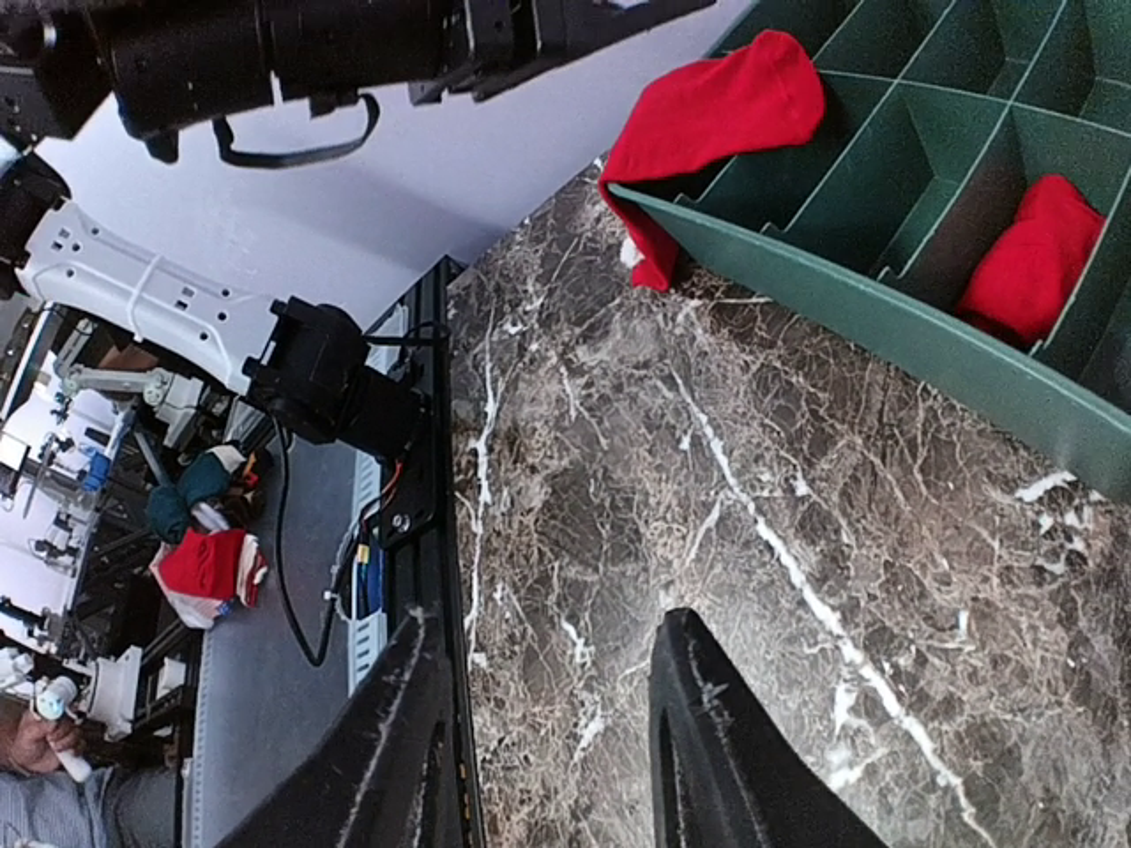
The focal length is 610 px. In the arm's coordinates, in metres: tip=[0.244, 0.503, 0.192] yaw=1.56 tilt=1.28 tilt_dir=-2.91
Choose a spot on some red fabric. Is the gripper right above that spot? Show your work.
Red fabric: pixel (748, 101)
Spot straight below the gripper: (853, 707)
Offset right in the image: about 0.045 m (measured parallel to the ground, though from here the point appears left of the landing spot)
Offset up in the image: about 0.272 m
Image right, in the arm's axes = (cos(yaw), sin(yaw)) = (cos(1.56), sin(1.56)) = (0.011, 1.000)
Image up, in the arm's axes = (-sin(yaw), cos(yaw)) = (-1.000, 0.011)
Move = offset right * image right + offset up * image up = 0.045 * (0.011, 1.000) + 0.272 * (-1.000, 0.011) = (-0.272, 0.048) m
Target = tip + move = (0.244, 0.503) + (-0.272, 0.048) = (-0.028, 0.551) m
Length of the move = sqrt((-0.272)^2 + 0.048^2) = 0.276 m
Lined up (within 0.02 m)? 0.276 >= 0.02, so no
